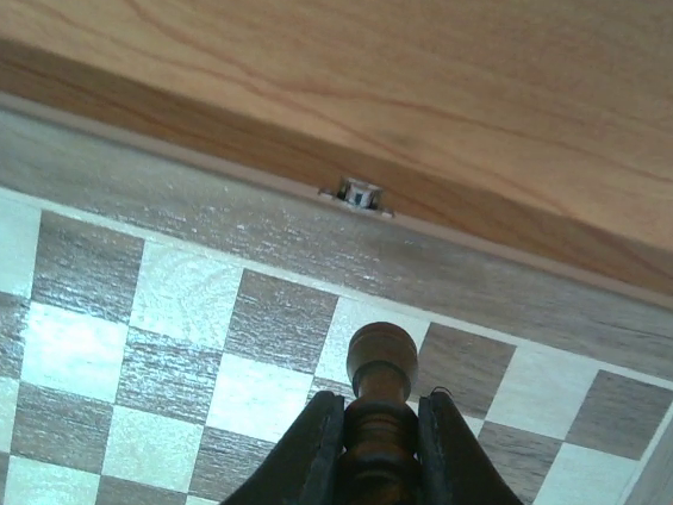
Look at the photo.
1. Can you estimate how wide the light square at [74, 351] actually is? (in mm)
30 mm wide.
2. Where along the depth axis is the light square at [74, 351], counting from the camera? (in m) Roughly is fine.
Maybe 0.15 m.
